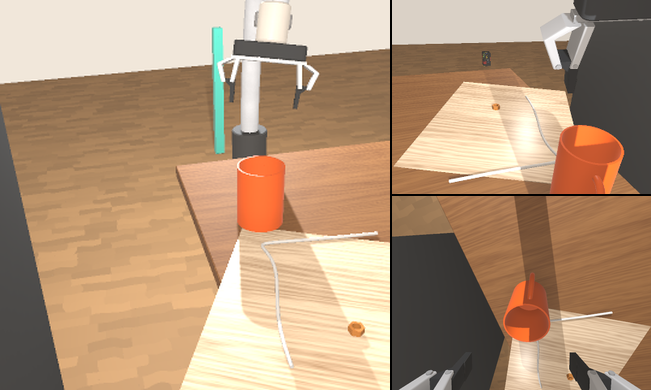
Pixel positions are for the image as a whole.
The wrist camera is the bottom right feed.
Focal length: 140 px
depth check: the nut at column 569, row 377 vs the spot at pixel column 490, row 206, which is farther nut at column 569, row 377
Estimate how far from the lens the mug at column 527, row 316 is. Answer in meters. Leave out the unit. 0.345
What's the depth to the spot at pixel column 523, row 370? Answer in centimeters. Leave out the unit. 48.2
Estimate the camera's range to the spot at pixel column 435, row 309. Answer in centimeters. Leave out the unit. 64.8
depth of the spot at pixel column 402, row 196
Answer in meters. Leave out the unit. 1.053
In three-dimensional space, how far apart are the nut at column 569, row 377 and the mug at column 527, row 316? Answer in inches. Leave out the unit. 11.0
